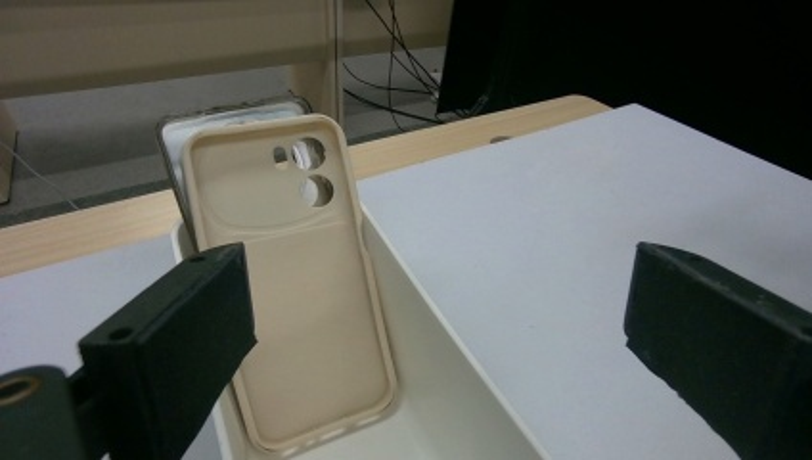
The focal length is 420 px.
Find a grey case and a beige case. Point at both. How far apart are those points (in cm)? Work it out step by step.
Grey case: pixel (230, 119), depth ≈ 21.7 cm
Beige case: pixel (292, 288), depth ≈ 22.4 cm
Gap across the image ≈ 9.4 cm
Depth gap = 22.4 − 21.7 = 0.7 cm
Total distance = √(gap across the image² + depth gap²) = √(9.4² + 0.7²) = 9.4 cm
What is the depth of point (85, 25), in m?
1.218
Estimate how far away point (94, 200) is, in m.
1.424
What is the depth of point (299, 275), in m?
0.226
